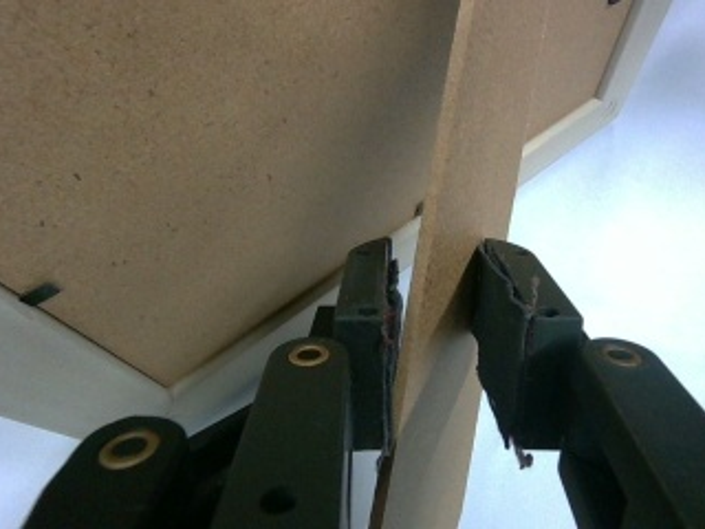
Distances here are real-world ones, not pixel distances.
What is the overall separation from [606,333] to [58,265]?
19.1 centimetres

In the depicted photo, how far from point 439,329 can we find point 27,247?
3.43 inches

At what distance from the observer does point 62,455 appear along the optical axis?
176 mm

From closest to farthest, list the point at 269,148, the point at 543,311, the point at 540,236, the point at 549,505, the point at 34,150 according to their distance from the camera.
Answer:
the point at 543,311 → the point at 34,150 → the point at 269,148 → the point at 549,505 → the point at 540,236

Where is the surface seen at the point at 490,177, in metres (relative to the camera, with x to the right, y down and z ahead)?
(0.029, -0.018, 0.097)

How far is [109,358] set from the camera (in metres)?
0.140

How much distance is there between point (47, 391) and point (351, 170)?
4.09 inches

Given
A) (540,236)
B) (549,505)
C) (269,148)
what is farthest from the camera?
(540,236)

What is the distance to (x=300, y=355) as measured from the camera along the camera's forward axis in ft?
0.239

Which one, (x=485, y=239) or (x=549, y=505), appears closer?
(x=485, y=239)

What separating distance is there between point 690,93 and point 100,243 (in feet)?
0.906

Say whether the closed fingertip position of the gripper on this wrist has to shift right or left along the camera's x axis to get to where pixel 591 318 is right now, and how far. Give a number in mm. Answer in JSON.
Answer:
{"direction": "right", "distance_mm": 82}

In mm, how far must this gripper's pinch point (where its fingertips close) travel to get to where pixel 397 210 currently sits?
78

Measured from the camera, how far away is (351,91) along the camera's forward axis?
12.9cm

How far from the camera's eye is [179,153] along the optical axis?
111mm

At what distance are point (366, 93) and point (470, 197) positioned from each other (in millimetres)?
59

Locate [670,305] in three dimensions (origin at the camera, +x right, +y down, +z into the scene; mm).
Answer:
(138, 18, 196)

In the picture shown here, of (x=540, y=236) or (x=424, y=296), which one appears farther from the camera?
(x=540, y=236)

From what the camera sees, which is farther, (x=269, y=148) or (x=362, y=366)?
(x=269, y=148)

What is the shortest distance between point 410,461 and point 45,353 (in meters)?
0.095

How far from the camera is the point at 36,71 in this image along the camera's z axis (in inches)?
3.35

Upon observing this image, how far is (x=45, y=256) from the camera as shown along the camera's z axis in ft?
0.359

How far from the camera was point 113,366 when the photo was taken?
142 mm

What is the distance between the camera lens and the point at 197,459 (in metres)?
0.065

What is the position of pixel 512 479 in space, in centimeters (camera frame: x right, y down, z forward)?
(6.0, 8.0, 17.3)

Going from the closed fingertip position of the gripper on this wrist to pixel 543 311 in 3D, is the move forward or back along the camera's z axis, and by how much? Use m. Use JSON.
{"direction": "back", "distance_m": 0.039}

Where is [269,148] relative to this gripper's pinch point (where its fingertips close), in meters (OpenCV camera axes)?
(-0.040, -0.037, 0.013)
